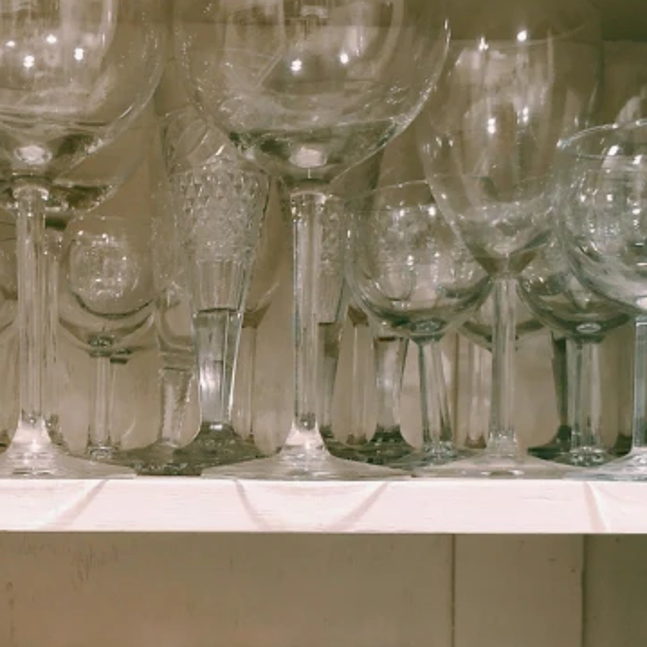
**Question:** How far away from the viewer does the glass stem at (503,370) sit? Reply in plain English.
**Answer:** The glass stem at (503,370) sits 63.5 centimeters from the camera.

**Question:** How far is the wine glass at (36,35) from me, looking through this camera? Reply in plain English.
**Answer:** From where the picture was taken, the wine glass at (36,35) is about 59.2 centimeters away.

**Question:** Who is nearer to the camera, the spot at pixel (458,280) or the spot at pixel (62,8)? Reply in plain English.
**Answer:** Of the spot at pixel (458,280) and the spot at pixel (62,8), the shallower in depth is the spot at pixel (62,8).

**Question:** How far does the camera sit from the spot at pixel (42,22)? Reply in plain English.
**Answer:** The spot at pixel (42,22) sits 59.2 centimeters from the camera.

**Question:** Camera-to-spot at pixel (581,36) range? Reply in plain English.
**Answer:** The spot at pixel (581,36) sits 66.3 centimeters from the camera.

